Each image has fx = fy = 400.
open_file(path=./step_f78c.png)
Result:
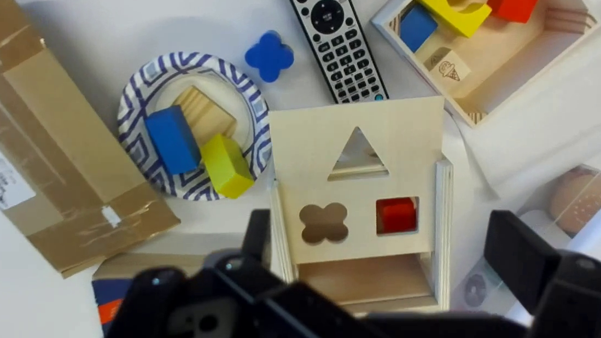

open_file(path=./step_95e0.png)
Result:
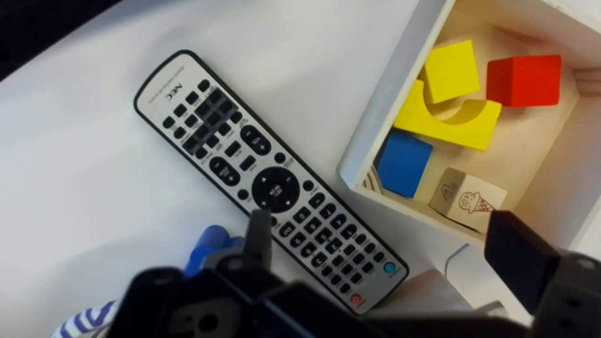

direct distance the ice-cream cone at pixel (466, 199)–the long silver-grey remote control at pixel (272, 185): 12.0 cm.
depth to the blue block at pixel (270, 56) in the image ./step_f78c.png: 35.5 cm.
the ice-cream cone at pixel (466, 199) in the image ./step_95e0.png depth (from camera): 24.8 cm.
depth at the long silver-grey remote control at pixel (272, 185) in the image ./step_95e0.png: 24.3 cm.
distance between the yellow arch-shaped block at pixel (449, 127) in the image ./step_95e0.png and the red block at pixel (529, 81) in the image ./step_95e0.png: 5.5 cm.
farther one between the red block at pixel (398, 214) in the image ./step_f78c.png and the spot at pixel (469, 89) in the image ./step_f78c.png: The spot at pixel (469, 89) in the image ./step_f78c.png.
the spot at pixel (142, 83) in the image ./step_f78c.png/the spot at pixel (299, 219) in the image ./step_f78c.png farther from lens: The spot at pixel (142, 83) in the image ./step_f78c.png.
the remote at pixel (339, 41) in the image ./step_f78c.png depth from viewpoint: 36.9 cm.
